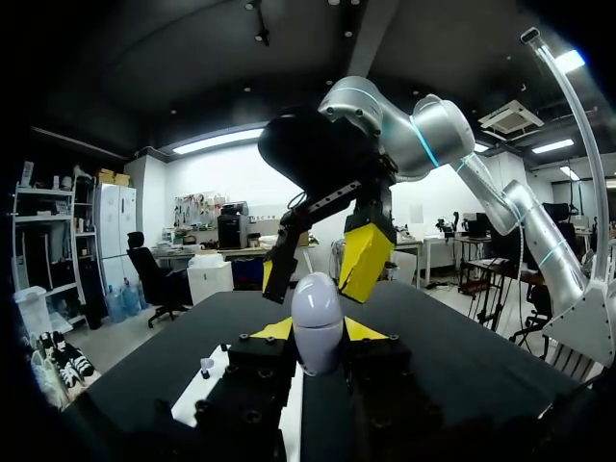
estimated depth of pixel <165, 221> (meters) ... 3.00
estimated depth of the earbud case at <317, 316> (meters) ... 0.09
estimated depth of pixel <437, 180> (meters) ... 3.13
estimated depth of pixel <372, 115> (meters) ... 0.20
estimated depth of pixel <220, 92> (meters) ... 2.22
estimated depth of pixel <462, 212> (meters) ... 3.14
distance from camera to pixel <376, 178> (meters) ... 0.14
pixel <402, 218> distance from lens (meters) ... 3.11
